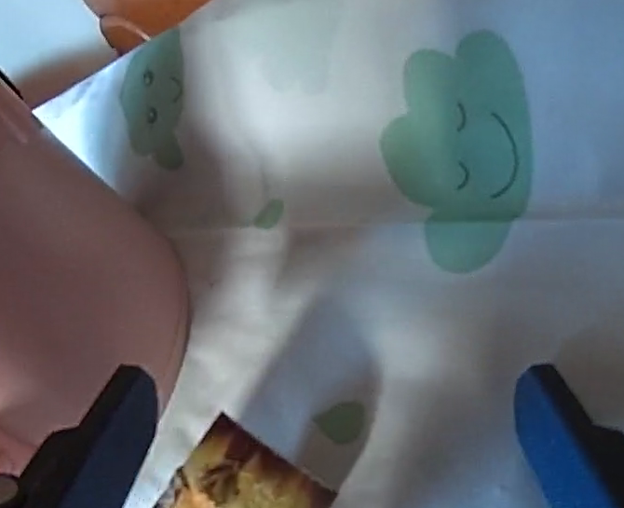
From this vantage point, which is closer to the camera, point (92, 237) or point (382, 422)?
point (382, 422)

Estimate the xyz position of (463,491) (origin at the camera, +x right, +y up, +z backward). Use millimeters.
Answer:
(32, -52, -112)

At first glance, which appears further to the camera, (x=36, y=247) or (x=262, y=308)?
(x=262, y=308)

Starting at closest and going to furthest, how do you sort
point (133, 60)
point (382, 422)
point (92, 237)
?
point (382, 422)
point (92, 237)
point (133, 60)

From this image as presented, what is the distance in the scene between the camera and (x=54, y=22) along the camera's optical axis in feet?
5.895

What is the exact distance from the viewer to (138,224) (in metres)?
0.190

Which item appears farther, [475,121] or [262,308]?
[262,308]

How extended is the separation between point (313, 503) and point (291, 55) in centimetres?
12.3

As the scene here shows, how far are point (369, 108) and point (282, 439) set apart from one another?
93 millimetres

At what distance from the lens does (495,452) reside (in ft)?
0.375

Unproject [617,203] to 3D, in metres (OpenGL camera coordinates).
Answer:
(0.079, 0.012, -0.131)

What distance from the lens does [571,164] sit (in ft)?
0.443

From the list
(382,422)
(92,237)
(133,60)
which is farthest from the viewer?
(133,60)

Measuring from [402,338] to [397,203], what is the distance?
1.71 inches

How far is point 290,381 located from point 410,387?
0.034m

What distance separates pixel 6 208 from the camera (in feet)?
0.437

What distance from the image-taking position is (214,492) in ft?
0.347

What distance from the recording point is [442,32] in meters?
0.138

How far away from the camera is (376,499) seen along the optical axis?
120mm

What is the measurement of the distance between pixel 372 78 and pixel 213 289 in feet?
0.278

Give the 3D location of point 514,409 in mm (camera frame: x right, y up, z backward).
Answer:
(45, -35, -118)

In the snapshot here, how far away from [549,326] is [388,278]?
4.7 centimetres

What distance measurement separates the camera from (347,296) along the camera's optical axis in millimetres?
157
